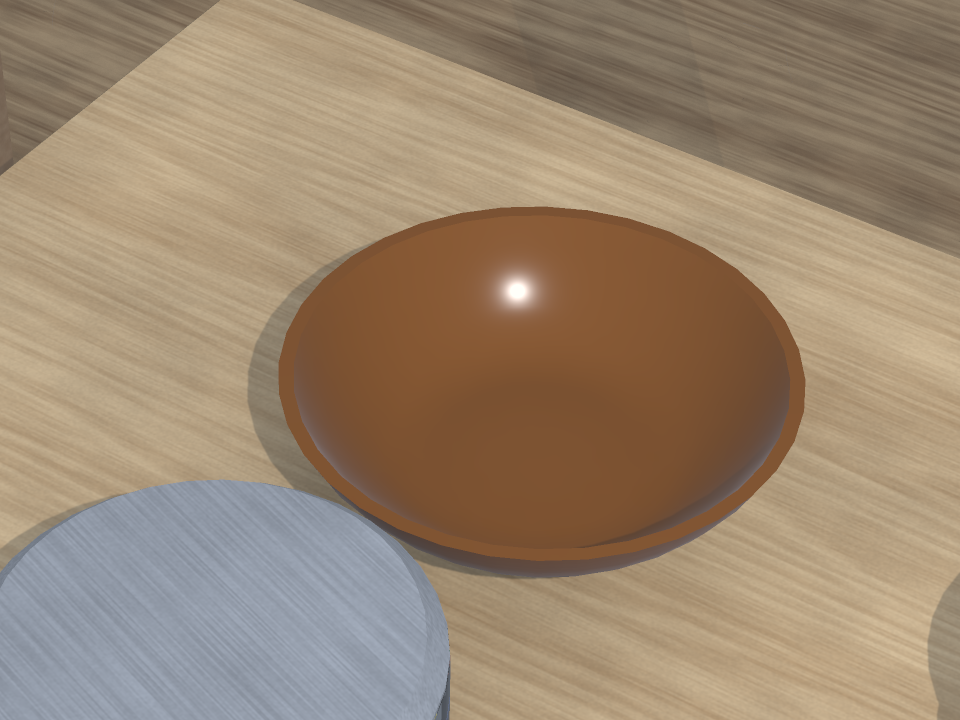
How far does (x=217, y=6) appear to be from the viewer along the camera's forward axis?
687 mm

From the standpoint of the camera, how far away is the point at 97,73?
5.837 ft

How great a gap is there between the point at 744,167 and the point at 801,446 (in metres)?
1.157

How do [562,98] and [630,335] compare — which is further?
[562,98]

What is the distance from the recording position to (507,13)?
183.7 cm

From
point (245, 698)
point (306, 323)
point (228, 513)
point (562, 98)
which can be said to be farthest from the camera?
point (562, 98)

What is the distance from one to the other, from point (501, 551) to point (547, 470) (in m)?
0.052

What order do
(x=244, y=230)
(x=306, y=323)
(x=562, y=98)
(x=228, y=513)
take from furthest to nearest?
(x=562, y=98) → (x=244, y=230) → (x=306, y=323) → (x=228, y=513)

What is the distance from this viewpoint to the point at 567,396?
0.577m

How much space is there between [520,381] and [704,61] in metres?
1.244

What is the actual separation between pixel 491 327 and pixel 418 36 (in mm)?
1248

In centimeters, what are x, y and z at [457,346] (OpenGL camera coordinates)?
(-0.5, 0.3, -58.3)

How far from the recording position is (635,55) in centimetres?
180.4

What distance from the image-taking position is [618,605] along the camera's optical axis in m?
0.539

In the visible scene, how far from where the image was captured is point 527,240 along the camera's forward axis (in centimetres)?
58.6

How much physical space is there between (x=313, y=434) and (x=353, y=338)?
3.6cm

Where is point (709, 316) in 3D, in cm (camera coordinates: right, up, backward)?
(4.7, 0.9, -57.4)

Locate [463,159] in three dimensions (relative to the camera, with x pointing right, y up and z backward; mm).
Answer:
(-4, 46, -642)

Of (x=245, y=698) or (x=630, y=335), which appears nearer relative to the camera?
(x=245, y=698)

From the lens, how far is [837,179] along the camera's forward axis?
171.1 cm

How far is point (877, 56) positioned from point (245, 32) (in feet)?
3.866

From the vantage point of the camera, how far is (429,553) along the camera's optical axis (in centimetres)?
52.5
